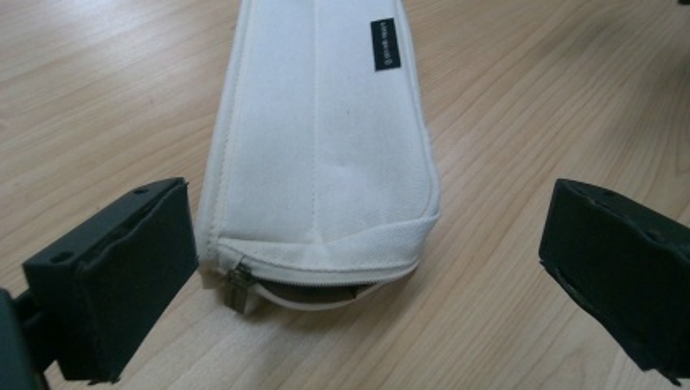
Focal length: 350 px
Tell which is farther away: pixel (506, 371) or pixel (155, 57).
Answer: The more distant is pixel (155, 57).
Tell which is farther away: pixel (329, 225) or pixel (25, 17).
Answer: The more distant is pixel (25, 17).
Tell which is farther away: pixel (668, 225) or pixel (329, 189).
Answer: The more distant is pixel (329, 189).
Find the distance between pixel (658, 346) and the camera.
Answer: Maybe 60 mm.
